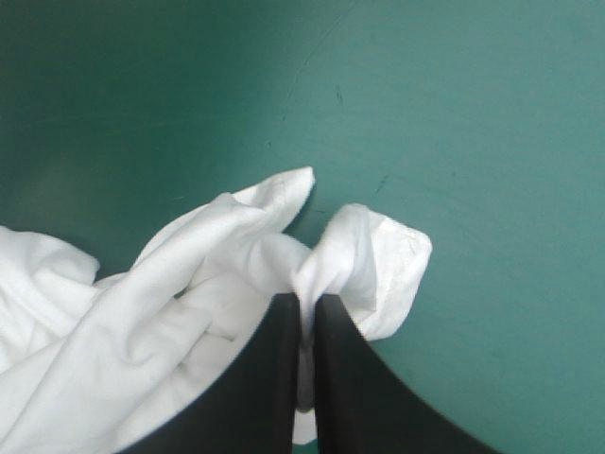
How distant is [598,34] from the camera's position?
9.99 inches

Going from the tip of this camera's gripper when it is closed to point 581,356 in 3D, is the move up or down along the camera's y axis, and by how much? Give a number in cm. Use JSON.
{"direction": "down", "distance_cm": 4.5}

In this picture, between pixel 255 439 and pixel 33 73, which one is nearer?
pixel 255 439

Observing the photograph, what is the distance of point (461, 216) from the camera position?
25.0 cm

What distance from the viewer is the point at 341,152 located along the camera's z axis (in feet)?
0.84

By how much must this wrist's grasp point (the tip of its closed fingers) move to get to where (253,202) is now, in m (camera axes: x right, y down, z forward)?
(-0.026, -0.033, 0.121)

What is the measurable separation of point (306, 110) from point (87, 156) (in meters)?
0.13

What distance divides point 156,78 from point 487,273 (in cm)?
21.1

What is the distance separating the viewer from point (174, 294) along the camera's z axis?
0.723 ft

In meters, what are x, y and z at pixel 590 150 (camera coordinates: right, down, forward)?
(0.152, -0.029, 0.248)

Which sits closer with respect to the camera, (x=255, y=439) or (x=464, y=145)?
(x=255, y=439)

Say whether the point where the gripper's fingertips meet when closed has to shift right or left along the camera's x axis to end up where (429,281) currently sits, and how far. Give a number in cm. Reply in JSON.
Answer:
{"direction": "right", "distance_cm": 6.7}

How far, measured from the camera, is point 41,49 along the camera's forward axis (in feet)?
0.90

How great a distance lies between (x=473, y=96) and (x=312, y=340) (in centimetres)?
19.4

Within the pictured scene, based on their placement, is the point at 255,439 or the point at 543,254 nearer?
the point at 255,439

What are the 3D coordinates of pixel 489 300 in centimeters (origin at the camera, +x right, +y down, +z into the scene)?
(9.8, 5.0, 24.5)

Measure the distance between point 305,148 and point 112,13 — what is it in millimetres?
138

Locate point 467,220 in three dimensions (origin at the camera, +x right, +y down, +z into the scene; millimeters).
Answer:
(88, 8, 249)

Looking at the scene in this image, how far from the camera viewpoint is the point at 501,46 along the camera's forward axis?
0.26m

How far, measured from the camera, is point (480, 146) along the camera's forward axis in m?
0.25

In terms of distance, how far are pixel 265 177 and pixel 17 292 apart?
5.34 inches

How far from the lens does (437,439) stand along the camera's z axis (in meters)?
0.06

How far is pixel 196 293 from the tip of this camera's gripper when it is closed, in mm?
110

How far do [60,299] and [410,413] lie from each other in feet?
0.69

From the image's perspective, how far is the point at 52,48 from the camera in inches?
10.72
